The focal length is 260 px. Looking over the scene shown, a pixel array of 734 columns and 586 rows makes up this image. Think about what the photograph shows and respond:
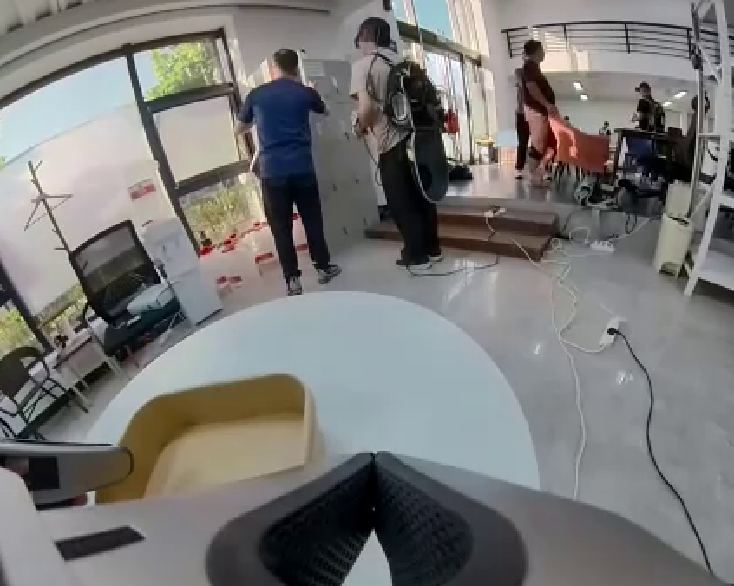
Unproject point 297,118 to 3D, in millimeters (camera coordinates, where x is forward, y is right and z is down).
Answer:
(1537, -445, -1121)

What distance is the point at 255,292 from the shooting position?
2106 mm

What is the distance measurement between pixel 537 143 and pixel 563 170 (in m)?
0.768

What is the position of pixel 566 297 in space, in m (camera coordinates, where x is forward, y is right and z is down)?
(1.257, 1.125, -0.007)

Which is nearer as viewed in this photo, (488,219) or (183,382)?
(183,382)

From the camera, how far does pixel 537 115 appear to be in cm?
219.8

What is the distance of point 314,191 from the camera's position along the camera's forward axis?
70.61 inches

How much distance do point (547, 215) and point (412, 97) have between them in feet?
4.716

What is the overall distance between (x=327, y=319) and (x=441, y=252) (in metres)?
1.909

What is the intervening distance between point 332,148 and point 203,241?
1.476 metres

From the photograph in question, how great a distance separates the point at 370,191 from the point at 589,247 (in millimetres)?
2143

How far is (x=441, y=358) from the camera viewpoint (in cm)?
22.4

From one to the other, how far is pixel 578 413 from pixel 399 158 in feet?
5.328

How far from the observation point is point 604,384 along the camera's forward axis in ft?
2.451

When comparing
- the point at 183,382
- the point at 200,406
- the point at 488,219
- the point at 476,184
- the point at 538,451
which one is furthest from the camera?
the point at 476,184

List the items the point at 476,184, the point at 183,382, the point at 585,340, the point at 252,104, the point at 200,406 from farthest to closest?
the point at 476,184 → the point at 252,104 → the point at 585,340 → the point at 183,382 → the point at 200,406

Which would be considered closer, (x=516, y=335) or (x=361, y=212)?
(x=516, y=335)

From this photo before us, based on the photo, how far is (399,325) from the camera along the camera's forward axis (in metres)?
0.282

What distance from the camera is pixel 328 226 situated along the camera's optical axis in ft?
8.154

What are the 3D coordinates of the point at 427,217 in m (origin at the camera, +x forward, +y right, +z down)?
(1.814, 0.423, -0.540)

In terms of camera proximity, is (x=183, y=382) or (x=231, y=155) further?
(x=231, y=155)

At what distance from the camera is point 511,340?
1083 millimetres

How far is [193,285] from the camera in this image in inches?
72.68
